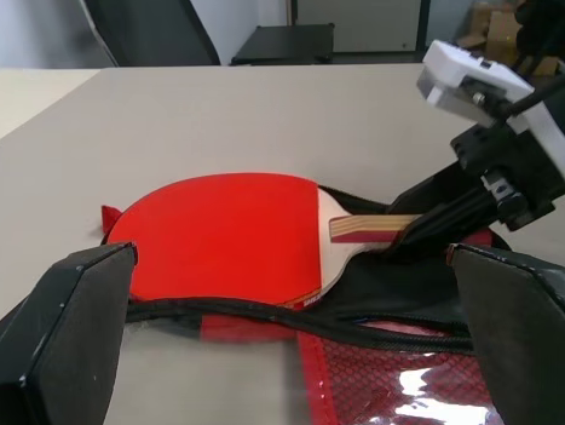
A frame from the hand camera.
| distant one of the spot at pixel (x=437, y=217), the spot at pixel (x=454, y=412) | The spot at pixel (x=437, y=217) |
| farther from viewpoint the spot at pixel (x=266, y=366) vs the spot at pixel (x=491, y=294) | The spot at pixel (x=266, y=366) |
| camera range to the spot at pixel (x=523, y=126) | 0.249 metres |
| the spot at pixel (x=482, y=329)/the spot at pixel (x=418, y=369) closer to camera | The spot at pixel (x=482, y=329) |
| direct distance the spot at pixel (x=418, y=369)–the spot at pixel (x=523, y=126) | 0.135 metres |
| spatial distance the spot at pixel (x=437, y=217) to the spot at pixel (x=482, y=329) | 0.203 metres |
